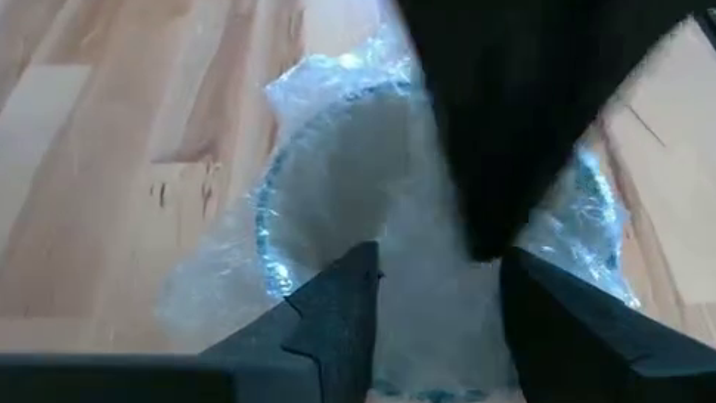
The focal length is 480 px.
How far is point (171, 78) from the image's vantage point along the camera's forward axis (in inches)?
11.20

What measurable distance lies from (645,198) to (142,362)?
26.0cm

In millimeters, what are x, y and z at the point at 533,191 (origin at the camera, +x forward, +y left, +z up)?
(94, -36, 2)

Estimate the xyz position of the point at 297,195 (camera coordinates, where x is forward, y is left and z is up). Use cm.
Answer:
(12.6, 1.6, 0.2)

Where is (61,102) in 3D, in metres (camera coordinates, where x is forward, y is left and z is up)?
(0.273, 0.164, 0.055)

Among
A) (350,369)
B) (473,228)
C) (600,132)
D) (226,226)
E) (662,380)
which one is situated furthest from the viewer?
(600,132)

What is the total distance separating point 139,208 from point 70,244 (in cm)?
3.2

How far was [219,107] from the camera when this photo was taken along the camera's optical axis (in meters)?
0.272

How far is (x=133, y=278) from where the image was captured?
0.215 meters

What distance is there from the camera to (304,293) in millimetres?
80

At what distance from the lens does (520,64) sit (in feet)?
0.260

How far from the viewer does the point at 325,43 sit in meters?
0.302

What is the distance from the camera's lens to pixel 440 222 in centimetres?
11.2

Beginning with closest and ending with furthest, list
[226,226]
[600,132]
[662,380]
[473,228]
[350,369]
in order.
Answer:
[662,380]
[350,369]
[473,228]
[226,226]
[600,132]

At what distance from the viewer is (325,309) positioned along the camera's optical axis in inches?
2.92

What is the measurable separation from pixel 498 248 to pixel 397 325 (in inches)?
1.12

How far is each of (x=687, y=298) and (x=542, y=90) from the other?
183 mm

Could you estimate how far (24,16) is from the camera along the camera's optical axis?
1.036 feet

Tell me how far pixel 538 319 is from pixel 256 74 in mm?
245

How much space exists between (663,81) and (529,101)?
10.41 inches

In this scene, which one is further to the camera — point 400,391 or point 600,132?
point 600,132

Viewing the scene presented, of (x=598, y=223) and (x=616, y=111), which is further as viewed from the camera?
(x=616, y=111)

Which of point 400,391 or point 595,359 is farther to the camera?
point 400,391
